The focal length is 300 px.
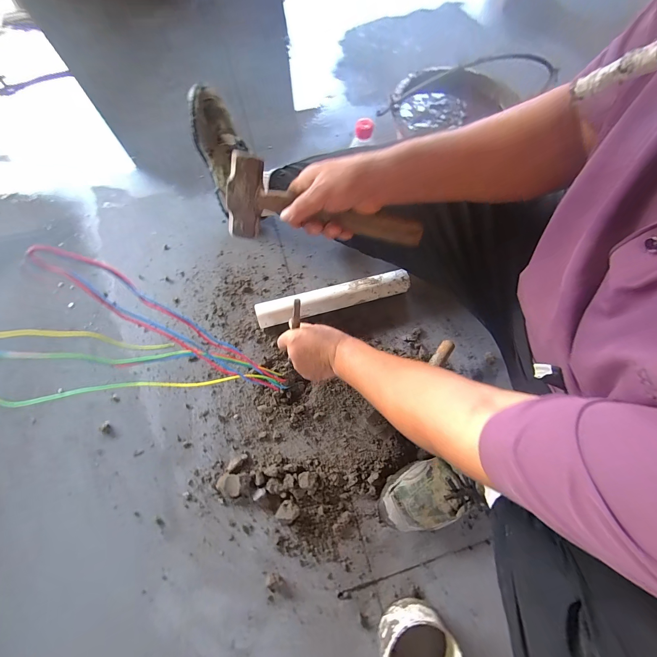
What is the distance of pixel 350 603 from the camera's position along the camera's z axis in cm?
49.6

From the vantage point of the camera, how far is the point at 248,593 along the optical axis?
0.498m

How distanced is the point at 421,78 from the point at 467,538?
93.2cm

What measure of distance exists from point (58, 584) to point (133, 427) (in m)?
0.257

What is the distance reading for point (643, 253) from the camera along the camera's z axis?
0.631 feet

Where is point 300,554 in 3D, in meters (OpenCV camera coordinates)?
(-0.047, 0.385, 0.515)

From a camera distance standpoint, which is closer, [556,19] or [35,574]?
[35,574]

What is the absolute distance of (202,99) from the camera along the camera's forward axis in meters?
0.559

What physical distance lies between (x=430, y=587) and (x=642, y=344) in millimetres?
534

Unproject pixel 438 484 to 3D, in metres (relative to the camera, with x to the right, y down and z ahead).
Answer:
(0.179, 0.253, 0.489)

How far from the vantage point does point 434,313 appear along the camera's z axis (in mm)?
657

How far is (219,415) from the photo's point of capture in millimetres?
589

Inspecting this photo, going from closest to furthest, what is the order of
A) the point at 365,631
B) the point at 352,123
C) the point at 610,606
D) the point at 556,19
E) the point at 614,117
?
the point at 610,606
the point at 614,117
the point at 365,631
the point at 352,123
the point at 556,19

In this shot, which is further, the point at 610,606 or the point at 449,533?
the point at 449,533

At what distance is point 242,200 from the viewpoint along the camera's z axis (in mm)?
387

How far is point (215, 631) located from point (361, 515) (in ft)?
0.945

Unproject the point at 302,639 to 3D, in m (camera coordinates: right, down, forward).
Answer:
(-0.041, 0.492, 0.477)

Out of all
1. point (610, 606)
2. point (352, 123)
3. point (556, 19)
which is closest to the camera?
point (610, 606)

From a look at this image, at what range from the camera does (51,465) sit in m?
0.556

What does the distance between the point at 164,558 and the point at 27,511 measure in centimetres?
25.8

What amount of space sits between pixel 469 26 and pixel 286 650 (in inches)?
65.88

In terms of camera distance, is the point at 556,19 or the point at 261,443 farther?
the point at 556,19

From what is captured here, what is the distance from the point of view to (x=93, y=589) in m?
0.498
